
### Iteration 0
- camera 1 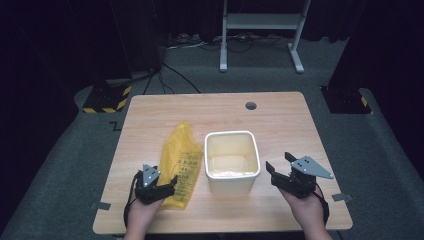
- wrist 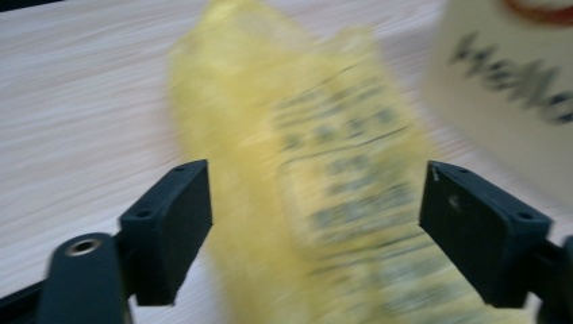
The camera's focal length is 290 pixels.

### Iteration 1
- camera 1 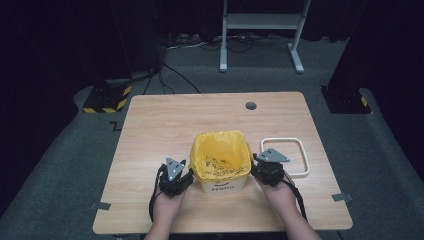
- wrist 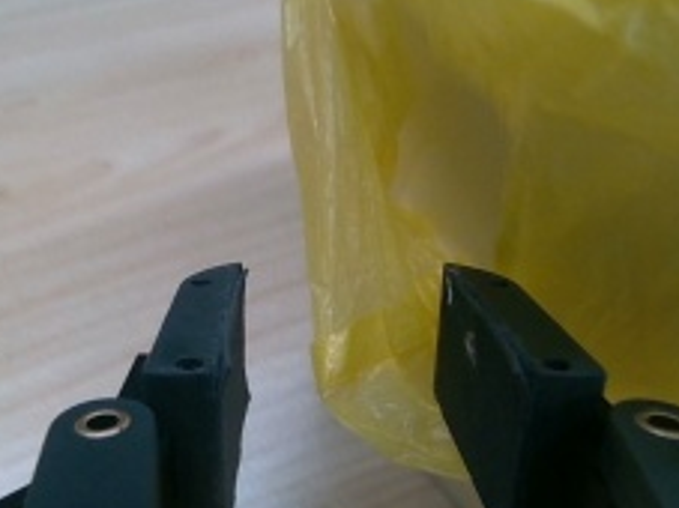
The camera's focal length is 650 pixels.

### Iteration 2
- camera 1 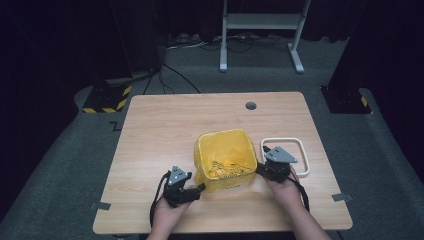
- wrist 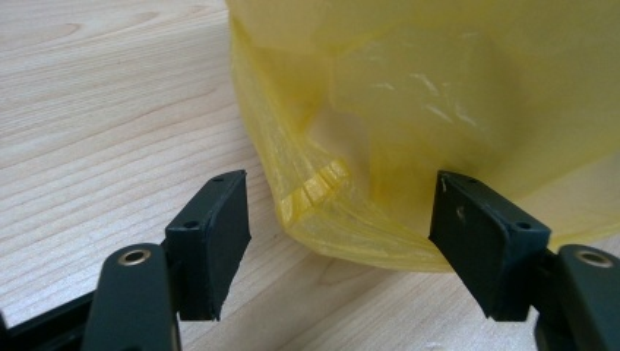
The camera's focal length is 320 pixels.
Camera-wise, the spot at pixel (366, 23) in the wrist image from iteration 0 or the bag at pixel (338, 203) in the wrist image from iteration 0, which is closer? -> The bag at pixel (338, 203) in the wrist image from iteration 0
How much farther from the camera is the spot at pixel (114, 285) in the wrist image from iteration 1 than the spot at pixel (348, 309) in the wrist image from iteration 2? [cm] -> 8 centimeters
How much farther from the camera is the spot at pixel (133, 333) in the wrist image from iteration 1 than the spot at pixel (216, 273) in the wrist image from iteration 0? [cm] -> 5 centimeters
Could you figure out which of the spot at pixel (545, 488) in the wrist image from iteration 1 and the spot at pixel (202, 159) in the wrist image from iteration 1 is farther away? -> The spot at pixel (202, 159) in the wrist image from iteration 1
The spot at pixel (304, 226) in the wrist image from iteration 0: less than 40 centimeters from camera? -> Yes
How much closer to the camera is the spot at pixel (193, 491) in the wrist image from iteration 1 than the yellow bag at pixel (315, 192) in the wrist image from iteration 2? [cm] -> 5 centimeters
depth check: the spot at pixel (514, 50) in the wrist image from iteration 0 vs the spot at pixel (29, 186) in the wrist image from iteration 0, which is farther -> The spot at pixel (29, 186) in the wrist image from iteration 0
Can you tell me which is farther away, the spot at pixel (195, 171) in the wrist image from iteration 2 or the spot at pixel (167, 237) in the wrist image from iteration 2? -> The spot at pixel (195, 171) in the wrist image from iteration 2
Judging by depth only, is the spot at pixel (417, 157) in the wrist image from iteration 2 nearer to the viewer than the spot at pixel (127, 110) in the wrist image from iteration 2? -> Yes
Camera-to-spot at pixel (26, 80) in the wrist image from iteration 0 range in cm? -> 26 centimeters
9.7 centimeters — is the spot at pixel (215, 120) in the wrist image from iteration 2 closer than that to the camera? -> No
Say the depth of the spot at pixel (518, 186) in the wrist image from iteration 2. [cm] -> 9 centimeters
